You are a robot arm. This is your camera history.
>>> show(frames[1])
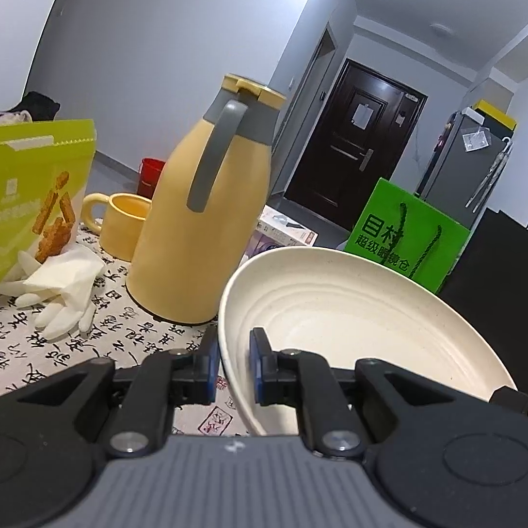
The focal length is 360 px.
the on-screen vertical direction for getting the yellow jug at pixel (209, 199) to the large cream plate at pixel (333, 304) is down
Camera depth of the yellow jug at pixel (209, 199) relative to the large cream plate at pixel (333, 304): farther.
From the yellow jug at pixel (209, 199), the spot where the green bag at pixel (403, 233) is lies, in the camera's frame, 30.2 centimeters to the right, 3.4 centimeters down and 12.8 centimeters forward.
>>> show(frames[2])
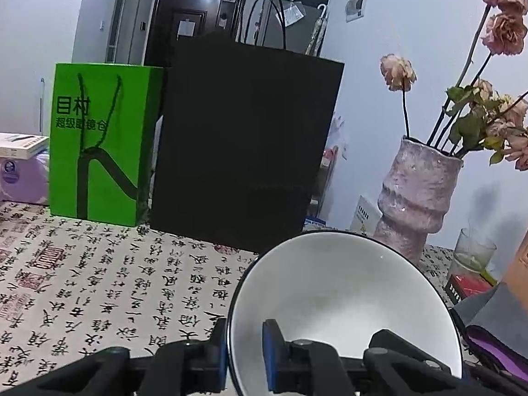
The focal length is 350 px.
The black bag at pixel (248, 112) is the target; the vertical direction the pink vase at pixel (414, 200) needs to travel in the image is up.
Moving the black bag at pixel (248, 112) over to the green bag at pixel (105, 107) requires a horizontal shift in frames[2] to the left.
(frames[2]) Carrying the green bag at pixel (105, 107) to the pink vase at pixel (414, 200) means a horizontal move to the right in the frame.
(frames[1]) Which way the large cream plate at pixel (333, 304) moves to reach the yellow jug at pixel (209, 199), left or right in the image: left.
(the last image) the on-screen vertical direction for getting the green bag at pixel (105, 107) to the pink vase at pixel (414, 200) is down
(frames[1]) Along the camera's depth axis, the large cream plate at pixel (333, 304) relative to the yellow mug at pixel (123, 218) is closer.
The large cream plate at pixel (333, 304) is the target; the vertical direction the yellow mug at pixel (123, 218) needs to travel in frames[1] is down.
